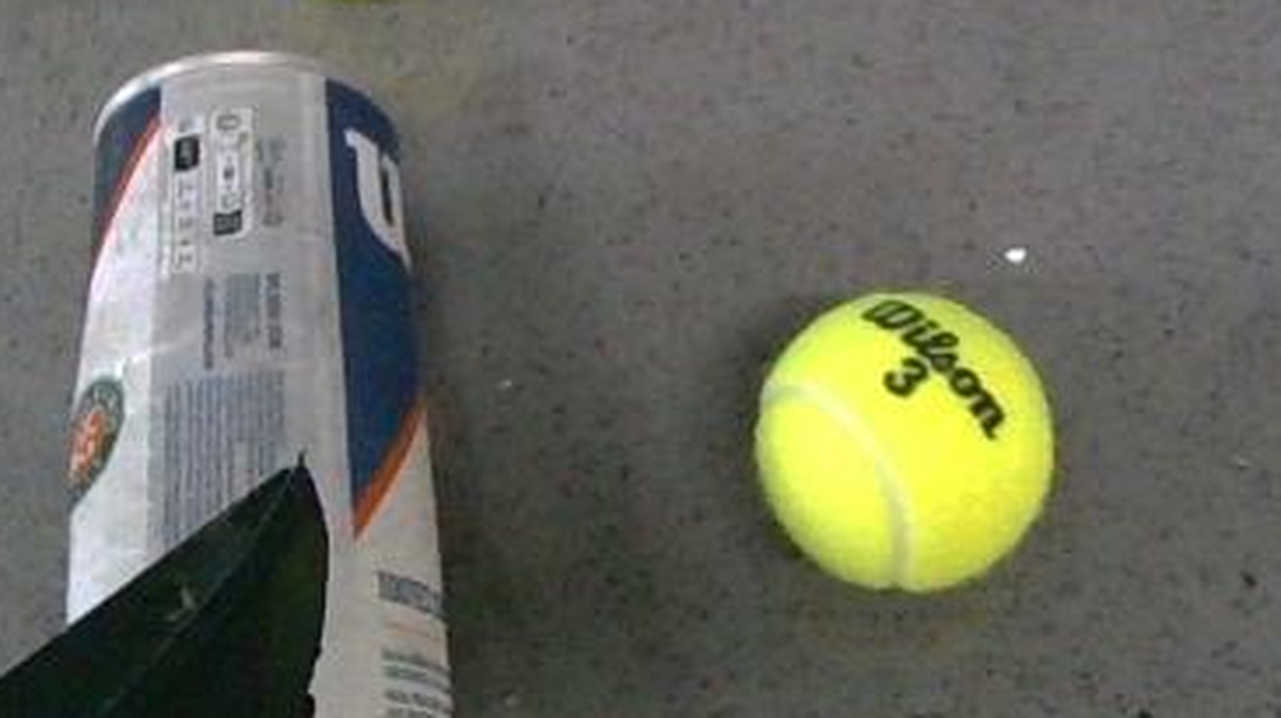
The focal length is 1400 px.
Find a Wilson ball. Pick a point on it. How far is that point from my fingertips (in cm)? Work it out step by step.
Where the fingertips would meet: at (873, 519), depth ≈ 10.0 cm
Wilson ball: at (904, 439), depth ≈ 29.5 cm
Forward = object depth − fingertip depth = 29.5 − 10.0 = 19.5 cm
Right of the fingertips ≈ 2.2 cm
Down from the fingertips ≈ 2.7 cm
Distance = √(forward² + right² + down²) = √(19.5² + 2.2² + 2.7²) = 19.8 cm
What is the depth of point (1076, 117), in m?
0.417
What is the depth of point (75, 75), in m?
0.442
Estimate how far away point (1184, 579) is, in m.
0.331
